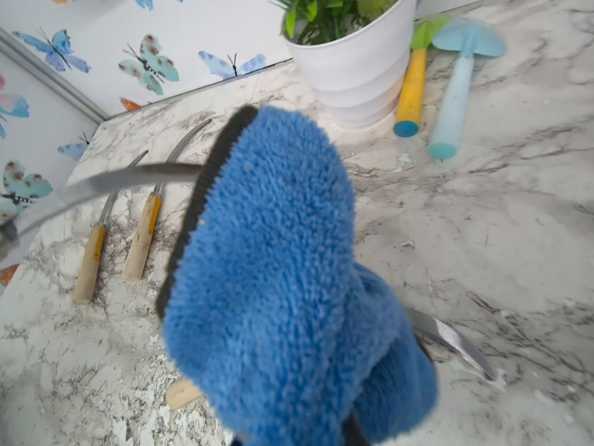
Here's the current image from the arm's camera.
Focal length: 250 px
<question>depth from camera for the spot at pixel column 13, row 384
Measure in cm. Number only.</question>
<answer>37.0</answer>
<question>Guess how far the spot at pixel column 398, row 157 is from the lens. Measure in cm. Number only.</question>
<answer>27.4</answer>
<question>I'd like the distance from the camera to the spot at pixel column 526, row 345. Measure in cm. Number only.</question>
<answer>17.7</answer>
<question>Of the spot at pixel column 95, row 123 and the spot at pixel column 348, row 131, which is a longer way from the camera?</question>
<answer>spot at pixel column 95, row 123</answer>
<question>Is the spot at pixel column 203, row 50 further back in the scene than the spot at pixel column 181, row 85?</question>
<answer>No.</answer>
